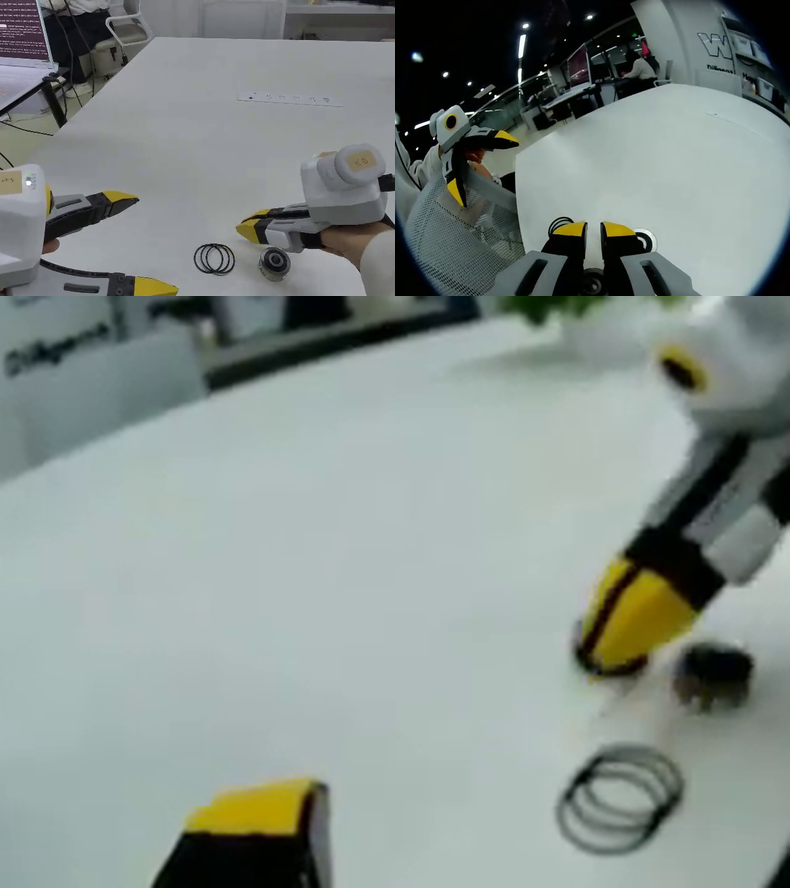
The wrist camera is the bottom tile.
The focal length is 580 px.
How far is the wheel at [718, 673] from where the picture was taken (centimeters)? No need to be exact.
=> 25 cm
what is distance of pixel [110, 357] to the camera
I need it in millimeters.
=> 1118 mm
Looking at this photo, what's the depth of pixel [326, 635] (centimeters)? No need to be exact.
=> 38 cm
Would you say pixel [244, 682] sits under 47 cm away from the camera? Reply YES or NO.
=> YES
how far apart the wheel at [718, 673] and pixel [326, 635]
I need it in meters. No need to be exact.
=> 0.24 m
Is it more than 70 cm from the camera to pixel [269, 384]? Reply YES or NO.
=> YES
